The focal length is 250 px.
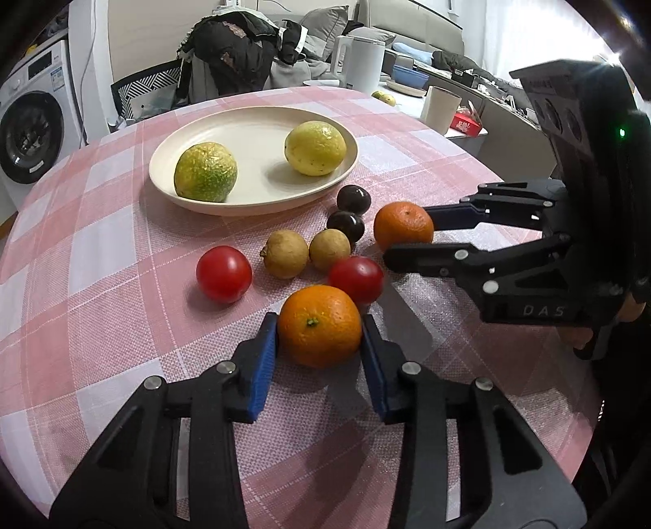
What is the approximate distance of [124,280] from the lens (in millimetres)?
158

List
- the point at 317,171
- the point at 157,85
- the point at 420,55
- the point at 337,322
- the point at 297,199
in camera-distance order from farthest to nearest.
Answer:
the point at 420,55 > the point at 157,85 > the point at 317,171 > the point at 297,199 > the point at 337,322

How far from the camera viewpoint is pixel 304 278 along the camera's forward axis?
0.178 metres

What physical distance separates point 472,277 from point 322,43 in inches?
72.49

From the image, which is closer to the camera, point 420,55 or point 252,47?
point 252,47

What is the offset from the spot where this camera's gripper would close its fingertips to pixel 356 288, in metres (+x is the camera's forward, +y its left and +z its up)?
(0.017, -0.022, 0.015)

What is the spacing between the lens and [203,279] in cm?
14.4

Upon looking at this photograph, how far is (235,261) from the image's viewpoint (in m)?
0.149

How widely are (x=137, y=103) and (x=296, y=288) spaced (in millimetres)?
2170

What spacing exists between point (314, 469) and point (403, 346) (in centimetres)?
9.6

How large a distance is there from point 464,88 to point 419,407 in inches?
62.21

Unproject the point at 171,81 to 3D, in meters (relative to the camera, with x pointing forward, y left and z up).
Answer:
(1.342, 1.149, 1.360)

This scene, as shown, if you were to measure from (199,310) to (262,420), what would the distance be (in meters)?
0.083

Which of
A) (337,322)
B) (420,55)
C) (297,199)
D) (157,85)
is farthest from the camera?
(420,55)

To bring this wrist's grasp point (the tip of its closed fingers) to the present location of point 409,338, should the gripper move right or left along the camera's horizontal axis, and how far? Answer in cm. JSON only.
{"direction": "right", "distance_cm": 6.1}

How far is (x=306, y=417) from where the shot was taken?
119mm

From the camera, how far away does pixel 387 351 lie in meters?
0.088

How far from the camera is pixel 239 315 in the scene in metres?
0.156

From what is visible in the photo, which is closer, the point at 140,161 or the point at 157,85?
the point at 140,161

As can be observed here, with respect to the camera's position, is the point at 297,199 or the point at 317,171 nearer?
the point at 297,199

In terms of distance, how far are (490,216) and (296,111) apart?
28.6 centimetres

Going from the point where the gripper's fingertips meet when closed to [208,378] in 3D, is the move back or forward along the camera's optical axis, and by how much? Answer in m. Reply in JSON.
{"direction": "back", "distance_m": 0.062}

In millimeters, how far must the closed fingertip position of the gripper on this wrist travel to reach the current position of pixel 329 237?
63

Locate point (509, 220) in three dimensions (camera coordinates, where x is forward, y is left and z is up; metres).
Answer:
(0.172, -0.167, 0.031)

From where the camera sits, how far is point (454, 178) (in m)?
0.305

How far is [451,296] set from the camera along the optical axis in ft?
0.585

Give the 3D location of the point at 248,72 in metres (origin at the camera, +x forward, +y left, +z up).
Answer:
(0.948, 0.344, 0.898)
